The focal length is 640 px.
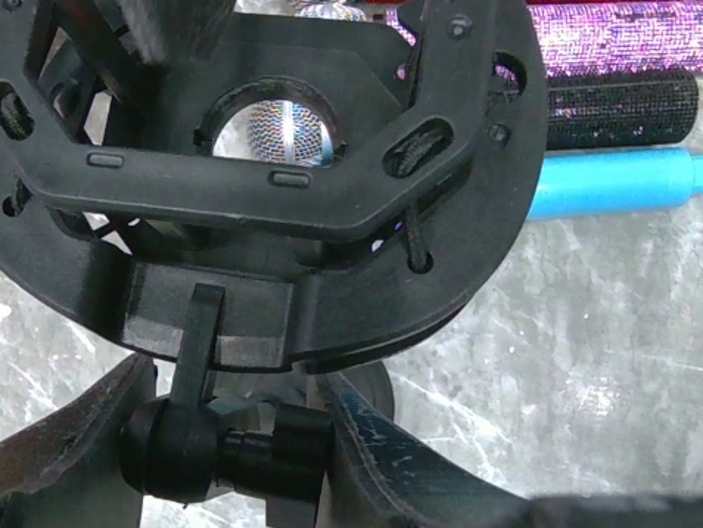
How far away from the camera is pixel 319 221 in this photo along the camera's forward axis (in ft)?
0.320

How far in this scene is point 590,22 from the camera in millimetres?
363

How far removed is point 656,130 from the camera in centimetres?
36.2

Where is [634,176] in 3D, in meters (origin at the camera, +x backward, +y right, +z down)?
(-0.356, 0.145, -0.045)

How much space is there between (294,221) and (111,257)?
0.127 feet

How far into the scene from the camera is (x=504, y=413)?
1.214ft

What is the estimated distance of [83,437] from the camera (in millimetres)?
88

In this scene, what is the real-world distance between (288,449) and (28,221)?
6.1 centimetres

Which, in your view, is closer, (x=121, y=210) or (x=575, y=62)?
(x=121, y=210)

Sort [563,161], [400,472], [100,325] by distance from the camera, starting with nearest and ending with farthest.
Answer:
[400,472] < [100,325] < [563,161]

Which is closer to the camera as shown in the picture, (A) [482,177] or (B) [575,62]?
(A) [482,177]

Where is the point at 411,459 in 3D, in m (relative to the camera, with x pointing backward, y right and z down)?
(-0.089, 0.008, 0.027)

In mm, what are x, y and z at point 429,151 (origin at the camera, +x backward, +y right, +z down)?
(-107, 12, -18)

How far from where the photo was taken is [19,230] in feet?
0.353

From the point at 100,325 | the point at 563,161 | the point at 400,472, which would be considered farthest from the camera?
the point at 563,161

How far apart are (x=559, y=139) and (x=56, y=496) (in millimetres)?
338

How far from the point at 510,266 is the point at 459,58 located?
0.933 ft

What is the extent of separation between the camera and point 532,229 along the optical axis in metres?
0.384

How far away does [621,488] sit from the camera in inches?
14.30

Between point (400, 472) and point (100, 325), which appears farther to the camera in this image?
point (100, 325)

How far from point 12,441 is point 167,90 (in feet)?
0.301

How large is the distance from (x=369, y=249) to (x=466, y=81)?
1.27 inches

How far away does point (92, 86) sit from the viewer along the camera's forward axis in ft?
0.421
